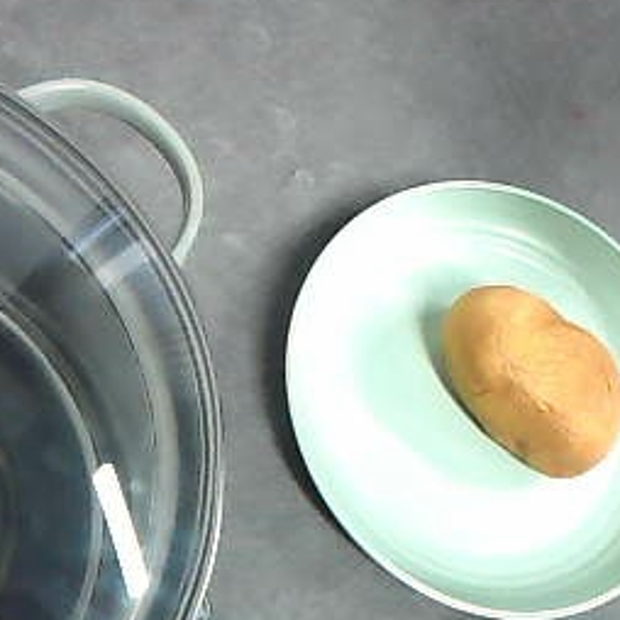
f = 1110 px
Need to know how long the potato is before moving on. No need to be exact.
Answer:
9 centimetres.
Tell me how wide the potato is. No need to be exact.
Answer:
6 centimetres.
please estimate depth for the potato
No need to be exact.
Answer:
48 centimetres.
